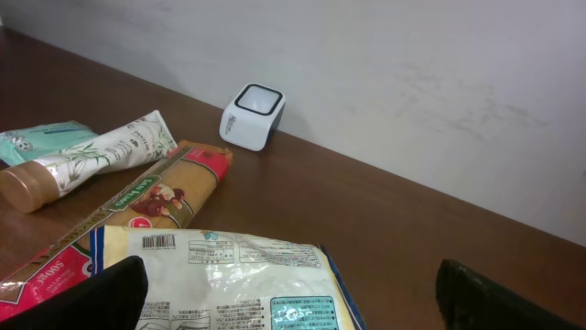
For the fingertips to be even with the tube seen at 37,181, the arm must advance 19 centimeters.
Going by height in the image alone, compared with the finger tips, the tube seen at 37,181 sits higher.
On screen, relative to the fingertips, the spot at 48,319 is lower.
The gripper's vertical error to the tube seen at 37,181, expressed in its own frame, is 7 centimeters down.
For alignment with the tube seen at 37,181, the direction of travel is left.
